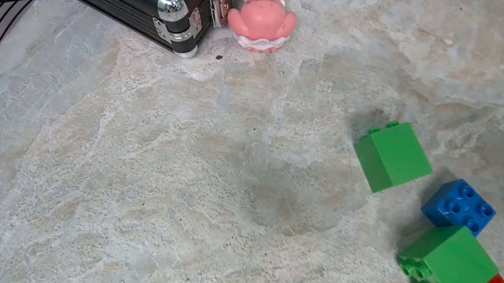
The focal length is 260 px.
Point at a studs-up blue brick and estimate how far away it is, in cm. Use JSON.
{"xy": [454, 206], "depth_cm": 19.2}
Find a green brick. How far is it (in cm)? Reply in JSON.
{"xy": [449, 267], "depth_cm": 17.1}
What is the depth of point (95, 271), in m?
0.193
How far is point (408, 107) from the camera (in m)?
0.234
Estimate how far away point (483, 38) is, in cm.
25.5
